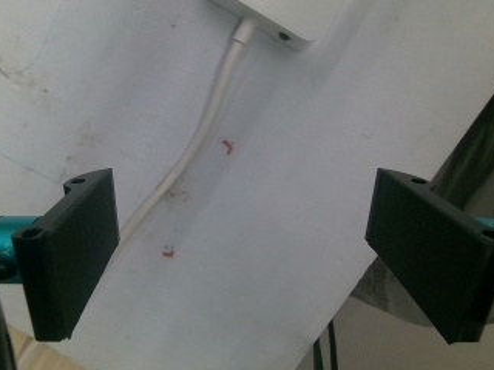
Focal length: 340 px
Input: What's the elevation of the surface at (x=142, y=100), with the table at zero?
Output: 0 mm.
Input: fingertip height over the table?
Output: 138 mm.
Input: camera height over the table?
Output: 248 mm.
